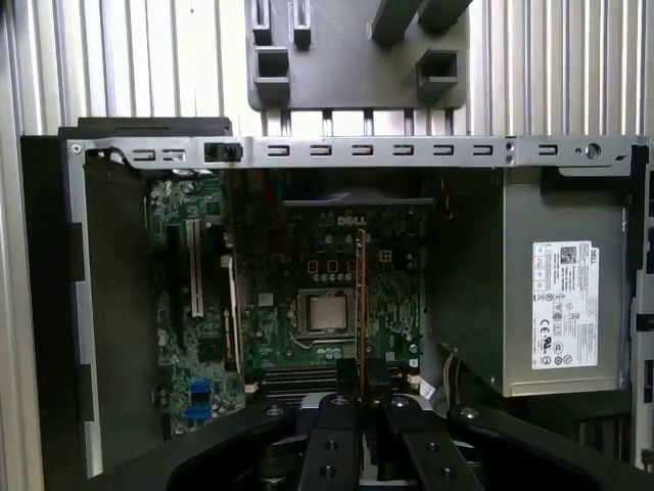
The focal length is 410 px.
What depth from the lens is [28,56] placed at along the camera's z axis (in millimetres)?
354

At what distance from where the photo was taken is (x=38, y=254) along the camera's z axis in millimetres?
207

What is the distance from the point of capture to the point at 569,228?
0.241 metres

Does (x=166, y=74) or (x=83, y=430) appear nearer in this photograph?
(x=83, y=430)

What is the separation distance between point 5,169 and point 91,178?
0.703 feet

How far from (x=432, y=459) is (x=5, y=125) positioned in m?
0.440

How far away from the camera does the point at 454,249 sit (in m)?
0.317

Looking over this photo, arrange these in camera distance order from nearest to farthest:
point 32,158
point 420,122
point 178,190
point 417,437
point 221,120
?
point 417,437, point 32,158, point 221,120, point 178,190, point 420,122

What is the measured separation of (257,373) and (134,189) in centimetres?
19.3

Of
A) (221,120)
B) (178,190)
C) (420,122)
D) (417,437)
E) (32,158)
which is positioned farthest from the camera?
(420,122)

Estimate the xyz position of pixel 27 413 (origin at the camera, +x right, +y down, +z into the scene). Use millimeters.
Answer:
(-282, 154, 375)

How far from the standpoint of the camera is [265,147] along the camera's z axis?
21.0cm

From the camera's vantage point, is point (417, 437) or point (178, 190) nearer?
point (417, 437)

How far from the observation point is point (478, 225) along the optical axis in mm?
271

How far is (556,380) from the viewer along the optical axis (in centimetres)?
24.8

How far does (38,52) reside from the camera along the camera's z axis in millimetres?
355

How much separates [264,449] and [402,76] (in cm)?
35.7

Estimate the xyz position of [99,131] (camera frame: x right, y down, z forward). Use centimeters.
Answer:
(-12.4, -6.5, 21.8)

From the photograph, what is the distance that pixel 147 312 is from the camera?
1.132 ft

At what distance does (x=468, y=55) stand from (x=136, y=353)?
397 millimetres

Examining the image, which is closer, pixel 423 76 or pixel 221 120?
pixel 221 120

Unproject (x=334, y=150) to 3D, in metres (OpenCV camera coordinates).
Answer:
(0.004, -0.052, 0.212)

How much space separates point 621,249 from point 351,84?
10.08 inches
